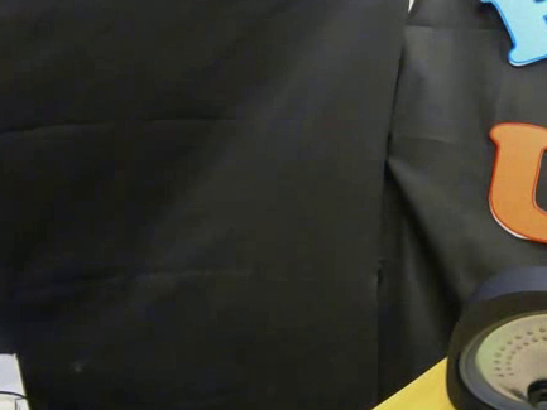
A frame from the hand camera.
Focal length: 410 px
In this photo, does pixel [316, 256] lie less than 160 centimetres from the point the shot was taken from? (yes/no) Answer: yes
